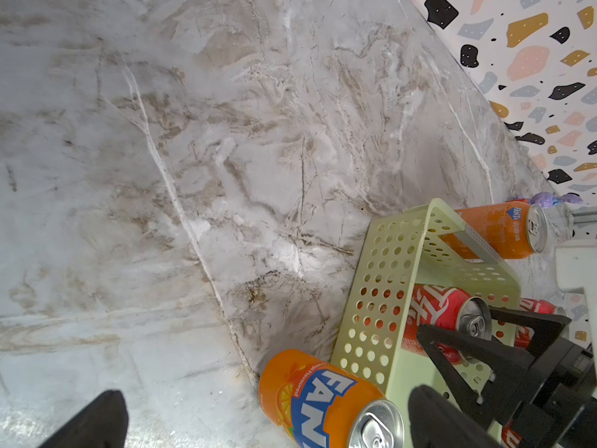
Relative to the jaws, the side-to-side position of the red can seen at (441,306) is 0.149 metres to the right.
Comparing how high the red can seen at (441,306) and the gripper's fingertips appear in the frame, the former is higher.
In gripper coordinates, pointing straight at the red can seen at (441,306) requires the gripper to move down.
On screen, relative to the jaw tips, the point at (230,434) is lower.
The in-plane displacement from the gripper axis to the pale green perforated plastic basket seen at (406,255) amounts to 0.138 metres to the right and 0.058 metres down.
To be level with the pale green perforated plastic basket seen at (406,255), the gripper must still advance 0.187 metres.
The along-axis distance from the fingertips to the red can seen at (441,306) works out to 0.135 metres.
